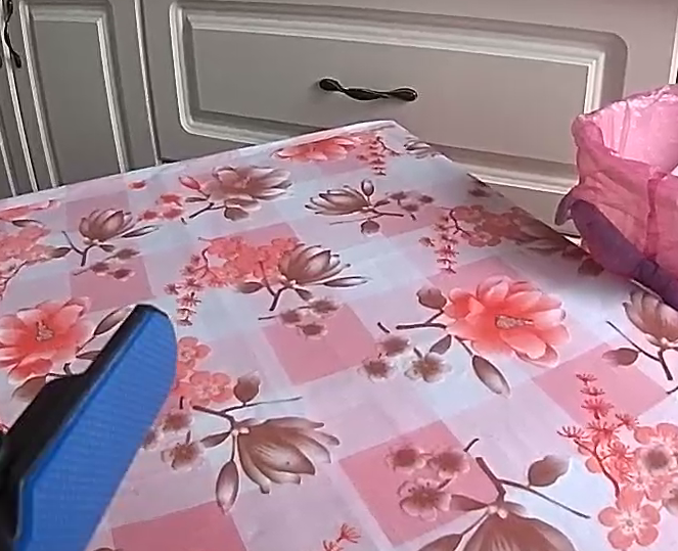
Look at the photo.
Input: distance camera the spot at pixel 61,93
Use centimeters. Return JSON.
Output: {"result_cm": 103.2}
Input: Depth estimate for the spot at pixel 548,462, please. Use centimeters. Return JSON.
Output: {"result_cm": 28.8}
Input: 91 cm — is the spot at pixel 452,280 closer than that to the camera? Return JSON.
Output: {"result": true}
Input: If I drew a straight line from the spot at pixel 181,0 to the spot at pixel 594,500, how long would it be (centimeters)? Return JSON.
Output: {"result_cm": 80.6}
